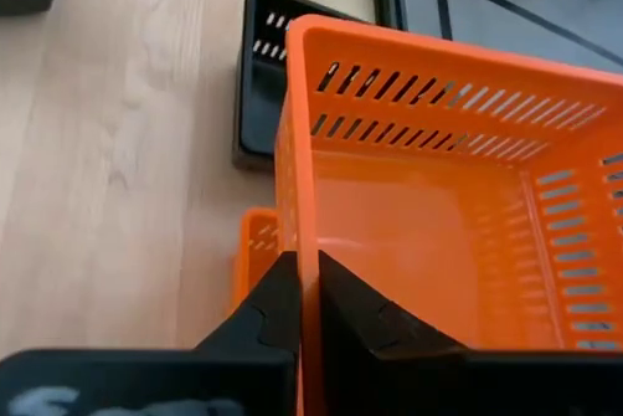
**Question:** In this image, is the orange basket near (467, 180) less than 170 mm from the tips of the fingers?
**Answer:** Yes

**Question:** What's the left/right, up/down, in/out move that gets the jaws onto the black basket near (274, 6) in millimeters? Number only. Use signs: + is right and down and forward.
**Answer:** [-3, -78, 175]

